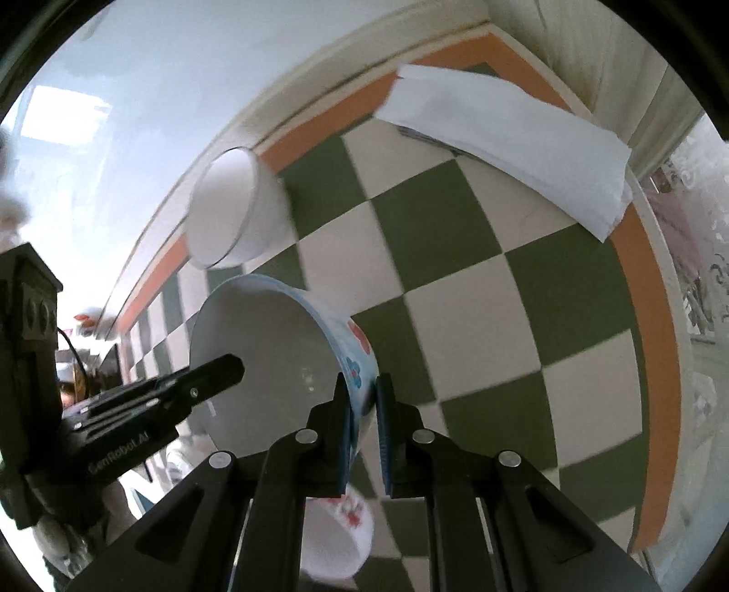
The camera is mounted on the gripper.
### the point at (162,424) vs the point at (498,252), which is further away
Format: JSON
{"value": "point at (498,252)"}

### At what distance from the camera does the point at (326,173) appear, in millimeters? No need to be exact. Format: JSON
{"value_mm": 234}

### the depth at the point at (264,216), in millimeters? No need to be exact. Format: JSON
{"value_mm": 208}

